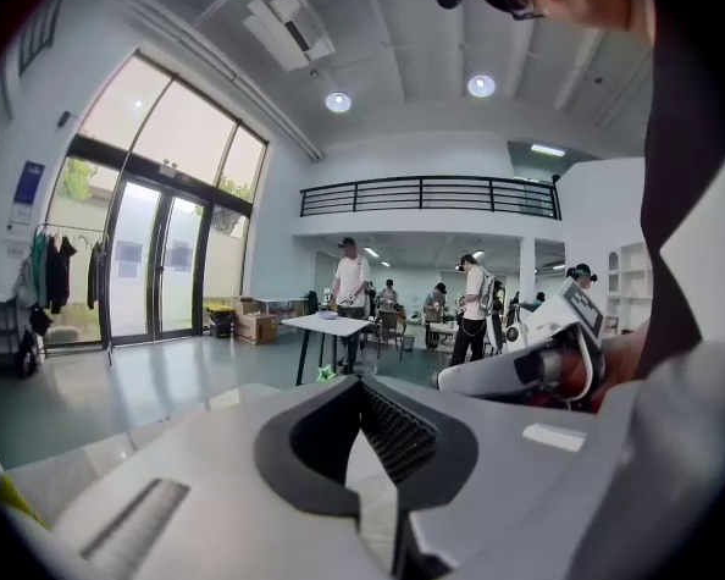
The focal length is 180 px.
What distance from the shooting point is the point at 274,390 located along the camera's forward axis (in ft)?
1.927

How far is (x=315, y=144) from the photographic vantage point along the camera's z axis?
4.229 m

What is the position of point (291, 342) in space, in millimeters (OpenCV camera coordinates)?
(-1281, 954, 3130)

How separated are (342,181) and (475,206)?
10.101 ft

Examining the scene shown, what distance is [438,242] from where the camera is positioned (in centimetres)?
433.1

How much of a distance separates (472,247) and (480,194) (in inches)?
63.09

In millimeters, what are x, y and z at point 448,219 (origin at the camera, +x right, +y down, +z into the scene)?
(1665, -1358, 3243)

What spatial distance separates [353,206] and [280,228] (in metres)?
1.772

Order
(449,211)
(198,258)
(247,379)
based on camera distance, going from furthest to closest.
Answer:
(449,211) → (198,258) → (247,379)

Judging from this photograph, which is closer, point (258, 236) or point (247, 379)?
point (247, 379)

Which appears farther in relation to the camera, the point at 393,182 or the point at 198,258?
the point at 393,182

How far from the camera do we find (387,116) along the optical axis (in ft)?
11.642

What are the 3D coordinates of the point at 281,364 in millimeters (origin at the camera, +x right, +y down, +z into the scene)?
(-1066, 992, 2225)

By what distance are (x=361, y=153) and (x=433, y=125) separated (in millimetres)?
1876

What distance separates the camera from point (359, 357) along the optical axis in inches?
112.68

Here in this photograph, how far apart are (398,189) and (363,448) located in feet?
13.950

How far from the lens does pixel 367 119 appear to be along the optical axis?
12.133 feet

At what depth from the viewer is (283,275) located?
4.192 m

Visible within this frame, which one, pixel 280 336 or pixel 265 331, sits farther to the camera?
pixel 280 336

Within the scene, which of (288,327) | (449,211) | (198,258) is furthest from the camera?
(288,327)

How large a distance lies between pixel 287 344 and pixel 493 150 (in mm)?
5856

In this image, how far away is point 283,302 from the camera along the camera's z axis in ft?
12.470

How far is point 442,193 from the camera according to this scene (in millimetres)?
3396
